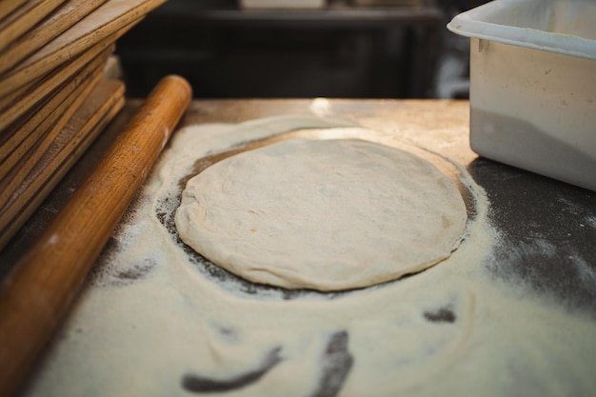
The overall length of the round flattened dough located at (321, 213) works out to 0.30 metres.
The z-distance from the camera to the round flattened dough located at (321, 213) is 0.74 metres.
